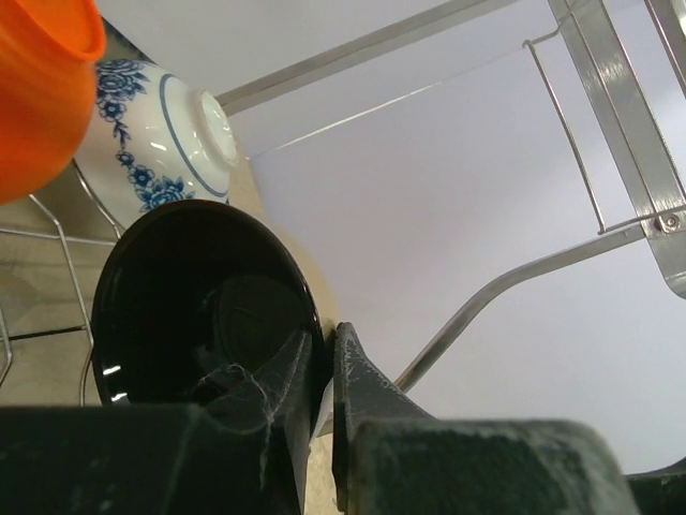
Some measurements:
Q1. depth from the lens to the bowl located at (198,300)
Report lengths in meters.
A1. 0.181 m

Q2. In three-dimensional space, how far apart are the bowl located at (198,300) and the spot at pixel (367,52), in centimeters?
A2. 22.8 cm

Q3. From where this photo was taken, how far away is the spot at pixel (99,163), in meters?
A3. 0.201 m

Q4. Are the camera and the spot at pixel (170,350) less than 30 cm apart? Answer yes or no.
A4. yes

